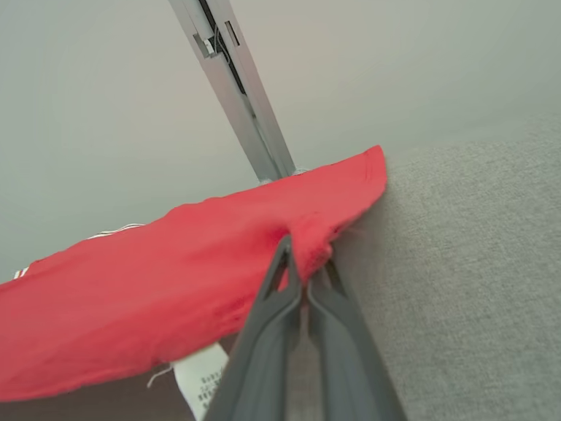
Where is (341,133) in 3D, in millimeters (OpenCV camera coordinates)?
(103, -131, 611)

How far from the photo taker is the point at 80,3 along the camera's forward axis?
1.728 feet

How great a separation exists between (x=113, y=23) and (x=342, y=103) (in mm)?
369

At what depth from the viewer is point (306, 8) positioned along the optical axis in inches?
20.01

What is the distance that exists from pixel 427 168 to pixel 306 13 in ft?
1.129

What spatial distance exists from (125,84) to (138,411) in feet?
1.770

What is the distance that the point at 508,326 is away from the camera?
0.154 metres

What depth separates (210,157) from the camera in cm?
65.6

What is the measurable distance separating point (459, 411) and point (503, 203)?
0.135 metres

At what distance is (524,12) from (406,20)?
6.39 inches

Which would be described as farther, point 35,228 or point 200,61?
point 35,228

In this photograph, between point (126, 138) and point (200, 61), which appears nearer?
point (200, 61)

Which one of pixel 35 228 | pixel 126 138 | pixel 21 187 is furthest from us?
pixel 35 228

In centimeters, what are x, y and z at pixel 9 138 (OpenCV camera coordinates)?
(-50.3, -13.4, 66.5)

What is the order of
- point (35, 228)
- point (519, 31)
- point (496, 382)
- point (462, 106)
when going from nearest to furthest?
point (496, 382) → point (519, 31) → point (462, 106) → point (35, 228)

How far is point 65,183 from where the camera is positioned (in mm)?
715

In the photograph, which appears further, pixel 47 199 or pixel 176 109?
pixel 47 199

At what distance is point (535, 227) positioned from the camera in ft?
0.633

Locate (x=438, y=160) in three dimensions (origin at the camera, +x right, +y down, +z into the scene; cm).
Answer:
(13.1, -4.1, 29.3)

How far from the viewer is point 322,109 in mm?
591

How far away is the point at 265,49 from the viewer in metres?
0.546

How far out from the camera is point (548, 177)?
222 millimetres

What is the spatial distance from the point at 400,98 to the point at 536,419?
20.52 inches
